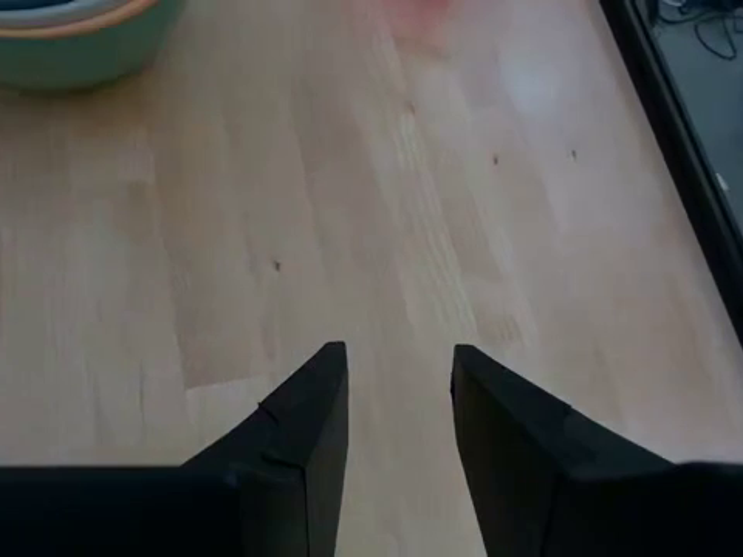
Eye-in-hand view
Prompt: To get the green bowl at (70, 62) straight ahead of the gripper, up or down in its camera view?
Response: up

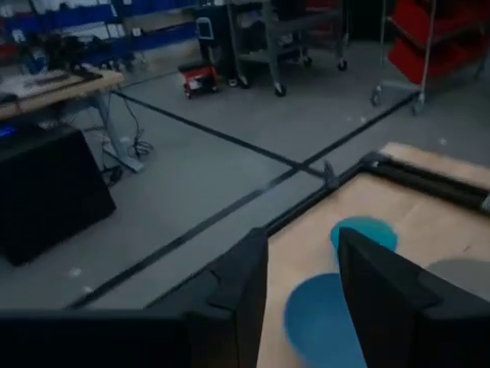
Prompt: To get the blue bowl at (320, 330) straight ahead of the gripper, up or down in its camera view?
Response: down

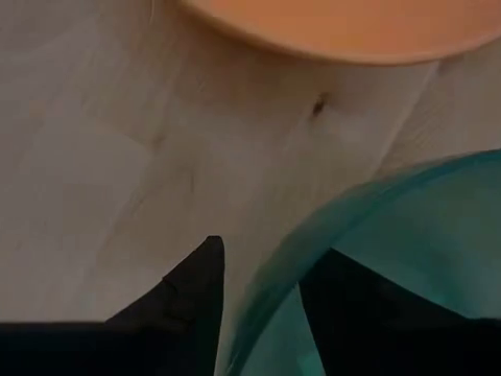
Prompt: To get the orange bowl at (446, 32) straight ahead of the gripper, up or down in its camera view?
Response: up

